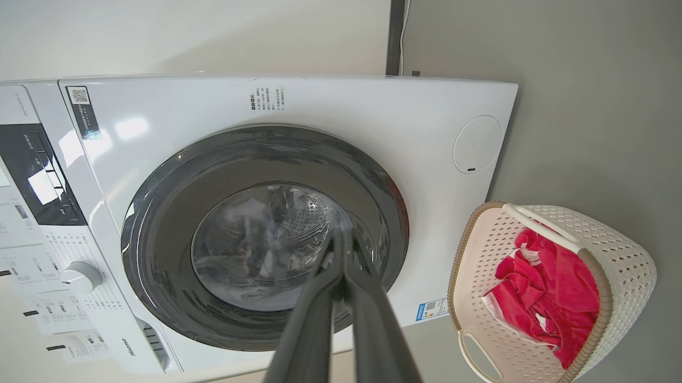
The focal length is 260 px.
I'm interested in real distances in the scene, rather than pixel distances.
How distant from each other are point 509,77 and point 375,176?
29.8 cm

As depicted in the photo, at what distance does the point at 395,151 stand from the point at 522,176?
23.3 centimetres

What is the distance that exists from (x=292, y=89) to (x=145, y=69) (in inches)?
22.24

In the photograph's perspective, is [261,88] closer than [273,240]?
Yes

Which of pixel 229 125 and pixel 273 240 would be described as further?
pixel 273 240

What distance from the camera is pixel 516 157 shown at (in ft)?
1.510

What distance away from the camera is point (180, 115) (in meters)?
0.354

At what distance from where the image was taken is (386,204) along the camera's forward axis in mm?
453

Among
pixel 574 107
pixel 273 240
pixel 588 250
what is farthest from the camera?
pixel 273 240

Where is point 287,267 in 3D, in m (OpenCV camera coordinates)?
(-0.114, 0.113, 0.553)

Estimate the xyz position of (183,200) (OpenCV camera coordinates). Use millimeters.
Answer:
(-230, -20, 379)

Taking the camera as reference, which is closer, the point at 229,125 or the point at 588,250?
the point at 588,250

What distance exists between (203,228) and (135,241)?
0.304 feet

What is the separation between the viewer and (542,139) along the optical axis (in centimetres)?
40.6

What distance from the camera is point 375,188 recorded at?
0.433 m

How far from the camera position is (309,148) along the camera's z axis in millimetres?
381

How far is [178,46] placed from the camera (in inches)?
25.45

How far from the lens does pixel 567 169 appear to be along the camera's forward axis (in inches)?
14.70

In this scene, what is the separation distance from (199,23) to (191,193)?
0.534m

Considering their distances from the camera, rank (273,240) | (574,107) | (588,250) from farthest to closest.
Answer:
(273,240) → (574,107) → (588,250)

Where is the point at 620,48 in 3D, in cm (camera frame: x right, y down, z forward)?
(32.4, -19.4, 28.0)

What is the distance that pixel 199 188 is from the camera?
37.6 cm

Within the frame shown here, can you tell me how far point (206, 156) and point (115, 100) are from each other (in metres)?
0.135
